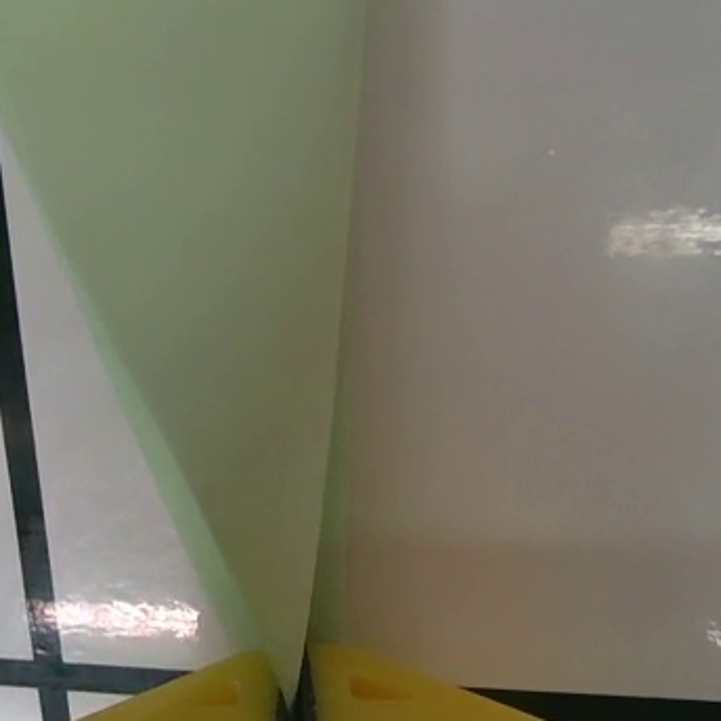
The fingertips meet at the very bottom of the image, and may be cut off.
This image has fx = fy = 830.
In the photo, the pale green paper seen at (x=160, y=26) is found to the left of the gripper.
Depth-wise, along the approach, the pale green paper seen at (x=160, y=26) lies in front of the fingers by 1.8 centimetres.
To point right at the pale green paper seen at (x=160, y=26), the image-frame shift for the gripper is up.
